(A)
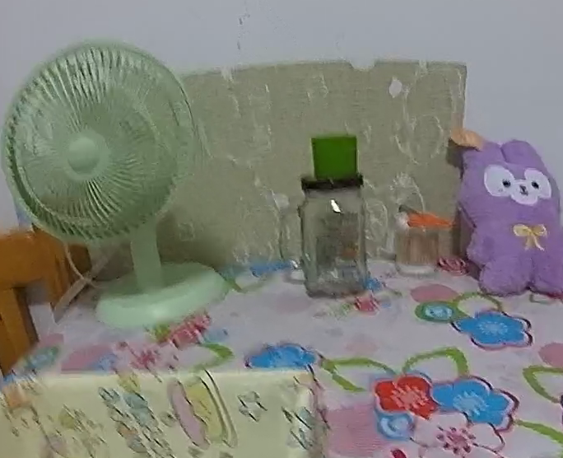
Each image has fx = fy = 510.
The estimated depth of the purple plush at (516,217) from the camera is 22.4 inches.
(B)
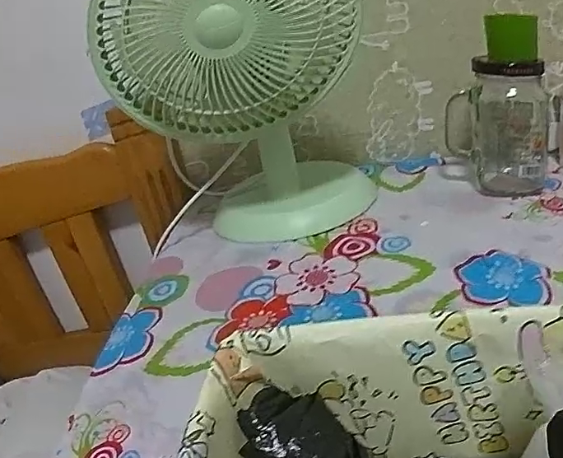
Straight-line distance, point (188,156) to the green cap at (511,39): 16.4 inches.
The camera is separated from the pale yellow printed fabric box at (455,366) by 7.0 inches.
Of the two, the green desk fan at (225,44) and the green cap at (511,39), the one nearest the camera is the green desk fan.
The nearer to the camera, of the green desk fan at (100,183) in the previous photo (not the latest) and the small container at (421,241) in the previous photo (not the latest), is the green desk fan.
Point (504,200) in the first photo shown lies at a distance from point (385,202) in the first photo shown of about 7.0 inches.
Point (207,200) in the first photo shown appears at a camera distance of 28.8 inches.
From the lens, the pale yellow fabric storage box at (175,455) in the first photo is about 10.7 inches away.
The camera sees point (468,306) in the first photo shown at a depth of 21.2 inches.
